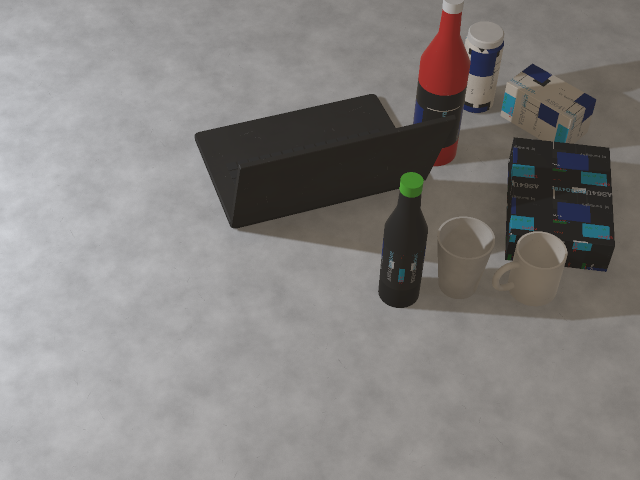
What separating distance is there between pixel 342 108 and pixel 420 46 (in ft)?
0.774

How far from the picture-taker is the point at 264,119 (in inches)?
71.48

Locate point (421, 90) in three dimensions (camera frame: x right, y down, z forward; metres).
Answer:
(0.156, -0.230, 1.673)

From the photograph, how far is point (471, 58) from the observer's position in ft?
5.810

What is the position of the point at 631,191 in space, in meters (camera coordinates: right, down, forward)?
(0.497, -0.077, 1.738)

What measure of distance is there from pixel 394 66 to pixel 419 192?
57.1 centimetres

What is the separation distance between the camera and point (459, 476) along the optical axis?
1.390 meters

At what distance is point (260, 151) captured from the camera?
1764mm

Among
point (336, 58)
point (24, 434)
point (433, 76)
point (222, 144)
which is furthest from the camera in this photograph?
point (336, 58)

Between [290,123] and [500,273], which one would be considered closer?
[500,273]

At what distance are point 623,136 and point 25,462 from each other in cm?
108.7

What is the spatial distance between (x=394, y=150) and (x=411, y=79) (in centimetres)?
36.3

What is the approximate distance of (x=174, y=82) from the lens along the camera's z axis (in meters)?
1.892

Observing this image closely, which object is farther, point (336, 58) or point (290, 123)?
point (336, 58)

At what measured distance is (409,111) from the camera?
1.855m

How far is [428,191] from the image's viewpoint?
5.671 ft

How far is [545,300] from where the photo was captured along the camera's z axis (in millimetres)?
1572
